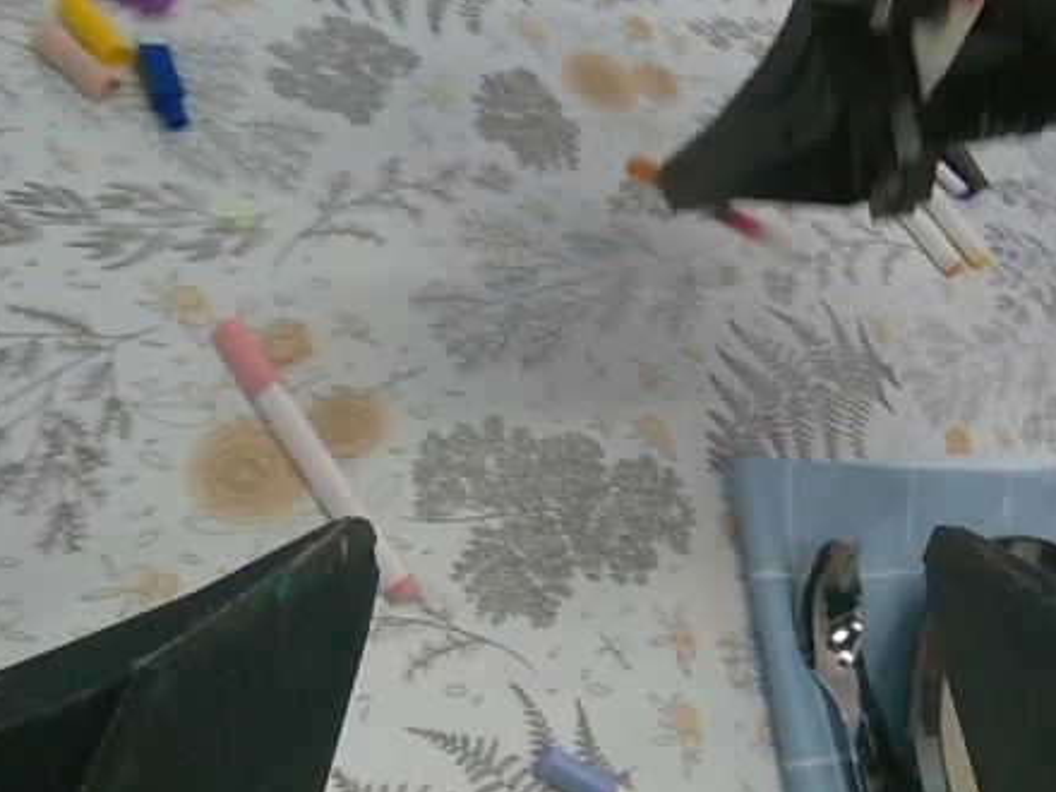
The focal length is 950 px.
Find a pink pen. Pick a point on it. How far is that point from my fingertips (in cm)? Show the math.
Where the fingertips would meet: pixel (649, 542), depth ≈ 14.9 cm
Pink pen: pixel (241, 349), depth ≈ 34.7 cm
Forward = object depth − fingertip depth = 34.7 − 14.9 = 19.8 cm
Right of the fingertips ≈ -15.3 cm
Down from the fingertips ≈ -4.7 cm
Distance = √(forward² + right² + down²) = √(19.8² + (-15.3)² + (-4.7)²) = 25.5 cm
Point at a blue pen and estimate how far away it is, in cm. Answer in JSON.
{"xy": [589, 786], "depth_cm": 35.1}
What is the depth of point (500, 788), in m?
0.34
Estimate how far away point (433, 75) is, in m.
0.45
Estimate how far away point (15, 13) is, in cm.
35.6
